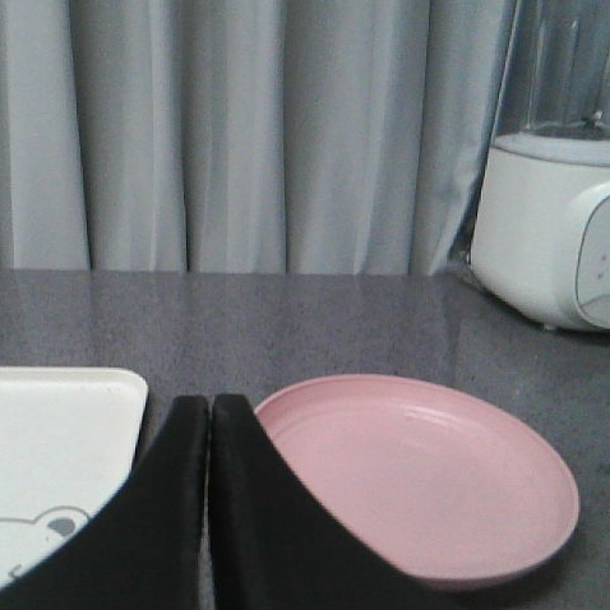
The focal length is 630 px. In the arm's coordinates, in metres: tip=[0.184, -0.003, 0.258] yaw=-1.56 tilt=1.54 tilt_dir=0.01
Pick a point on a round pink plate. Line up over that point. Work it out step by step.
Round pink plate: pixel (431, 475)
Where the gripper would land: below the image
Offset right in the image ≈ 0.142 m
Offset up in the image ≈ 0.228 m
Image right, in the arm's axes = (cos(yaw), sin(yaw)) = (cos(-1.56), sin(-1.56)) = (0.011, -1.000)
Image up, in the arm's axes = (-sin(yaw), cos(yaw)) = (1.000, 0.011)
Move = offset right · image right + offset up · image up = 0.142 · (0.011, -1.000) + 0.228 · (1.000, 0.011) = (0.230, -0.139) m
Goal = tip + move = (0.184, -0.003) + (0.230, -0.139) = (0.414, -0.142) m
Distance to move = √(0.230² + (-0.139)²) = 0.269 m
Lined up already (within 0.02 m)? 0.269 ≥ 0.02, so no
